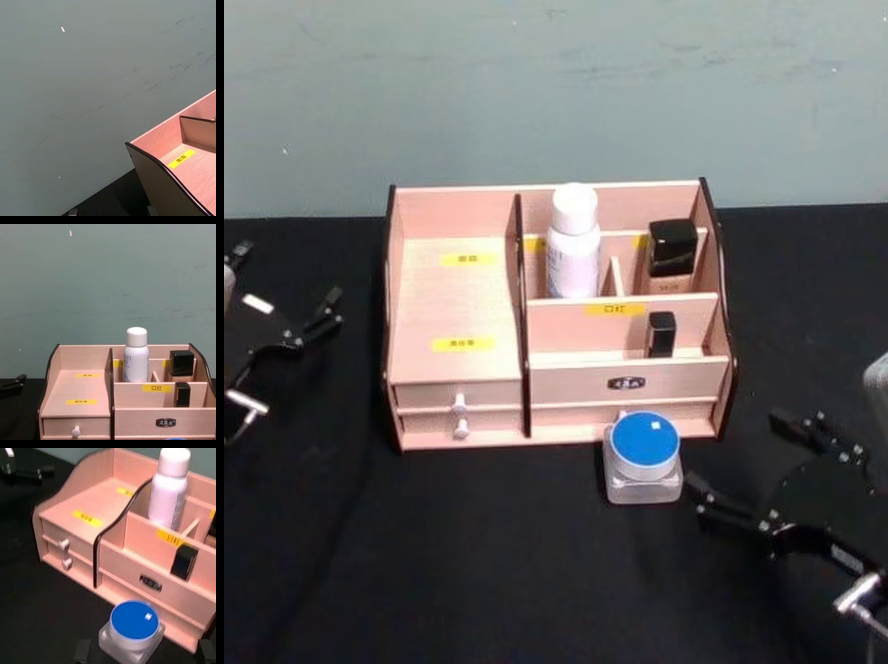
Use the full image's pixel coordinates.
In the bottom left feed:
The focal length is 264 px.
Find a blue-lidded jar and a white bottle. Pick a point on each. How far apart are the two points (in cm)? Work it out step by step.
Blue-lidded jar: at (130, 635), depth ≈ 27.1 cm
White bottle: at (168, 487), depth ≈ 30.6 cm
Offset in the image plane ≈ 16.9 cm
Depth offset = 30.6 - 27.1 = 3.5 cm
Distance = sqrt(offset in the image plane^2 + depth offset^2) = sqrt(16.9^2 + 3.5^2) = 17.3 cm
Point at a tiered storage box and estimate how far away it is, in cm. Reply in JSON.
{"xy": [70, 504], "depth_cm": 39.4}
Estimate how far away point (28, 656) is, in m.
0.30
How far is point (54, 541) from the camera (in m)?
0.38
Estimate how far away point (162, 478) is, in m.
0.31
